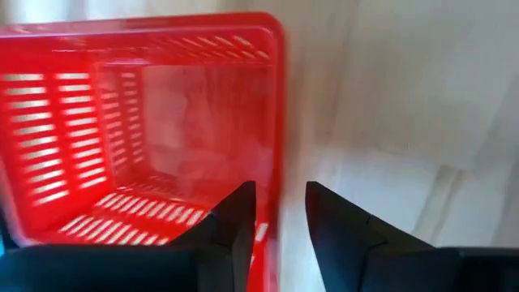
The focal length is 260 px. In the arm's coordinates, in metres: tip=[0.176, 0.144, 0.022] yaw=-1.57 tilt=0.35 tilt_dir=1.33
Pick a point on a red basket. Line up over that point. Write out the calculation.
Red basket: pixel (139, 138)
Going straight down, the gripper lands at: (303, 165)
Error right in the picture ≈ -0.108 m
Error up in the picture ≈ 0.010 m
Picture right, in the arm's axes = (cos(yaw), sin(yaw)) = (cos(-1.57), sin(-1.57)) = (0.001, -1.000)
Picture up, in the arm's axes = (-sin(yaw), cos(yaw)) = (1.000, 0.001)
Move = error right × picture right + error up × picture up = -0.108 × (0.001, -1.000) + 0.010 × (1.000, 0.001) = (0.010, 0.108) m
Target = tip + move = (0.176, 0.144) + (0.010, 0.108) = (0.186, 0.252) m
Length of the move = √(0.010² + 0.108²) = 0.108 m
Lined up to begin with (within 0.02 m)? 0.108 ≥ 0.02, so no
